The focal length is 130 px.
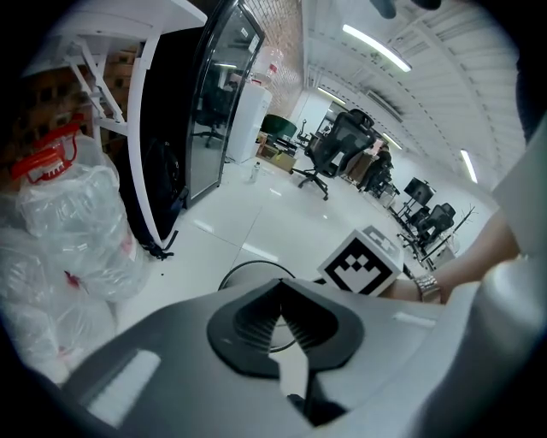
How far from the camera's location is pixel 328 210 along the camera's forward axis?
1469 mm

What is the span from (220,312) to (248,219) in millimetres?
799

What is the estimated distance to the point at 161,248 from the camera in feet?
1.471

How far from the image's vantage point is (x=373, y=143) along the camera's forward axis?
1.108 meters

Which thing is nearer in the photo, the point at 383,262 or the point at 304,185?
the point at 383,262

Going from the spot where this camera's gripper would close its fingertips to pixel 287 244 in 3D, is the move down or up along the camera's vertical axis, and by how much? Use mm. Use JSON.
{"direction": "down", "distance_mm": 122}

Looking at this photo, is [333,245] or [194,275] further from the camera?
[333,245]

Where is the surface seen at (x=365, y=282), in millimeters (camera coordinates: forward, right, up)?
(104, 86, -64)

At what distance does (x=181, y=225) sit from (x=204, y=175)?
0.323 metres

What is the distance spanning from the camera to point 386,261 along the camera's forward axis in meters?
0.094

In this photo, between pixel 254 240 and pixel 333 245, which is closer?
pixel 254 240

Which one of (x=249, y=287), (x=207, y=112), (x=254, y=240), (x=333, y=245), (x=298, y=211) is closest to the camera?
(x=249, y=287)

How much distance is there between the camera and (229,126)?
672mm

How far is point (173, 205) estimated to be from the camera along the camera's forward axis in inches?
19.55

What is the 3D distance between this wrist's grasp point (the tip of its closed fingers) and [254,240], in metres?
0.641

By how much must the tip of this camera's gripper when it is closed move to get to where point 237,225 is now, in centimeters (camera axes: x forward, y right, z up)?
(65.3, -25.0, 0.2)

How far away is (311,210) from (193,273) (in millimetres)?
1119

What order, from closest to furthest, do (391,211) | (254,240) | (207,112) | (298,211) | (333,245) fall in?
(207,112)
(254,240)
(333,245)
(298,211)
(391,211)

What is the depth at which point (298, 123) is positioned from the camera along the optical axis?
4557mm

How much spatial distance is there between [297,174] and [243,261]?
174.3cm

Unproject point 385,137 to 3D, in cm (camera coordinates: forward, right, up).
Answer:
(400.3, 455.4, 336.8)

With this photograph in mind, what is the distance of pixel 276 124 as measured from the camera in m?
2.186

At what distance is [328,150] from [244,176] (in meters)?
0.962

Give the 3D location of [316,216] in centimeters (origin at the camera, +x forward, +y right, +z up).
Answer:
(124.1, 38.8, 0.0)

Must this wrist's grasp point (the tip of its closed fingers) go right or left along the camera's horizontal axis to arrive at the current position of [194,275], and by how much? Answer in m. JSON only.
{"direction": "left", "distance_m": 0.355}

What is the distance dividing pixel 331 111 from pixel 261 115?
504.3cm

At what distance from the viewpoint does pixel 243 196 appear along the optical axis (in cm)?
99.8
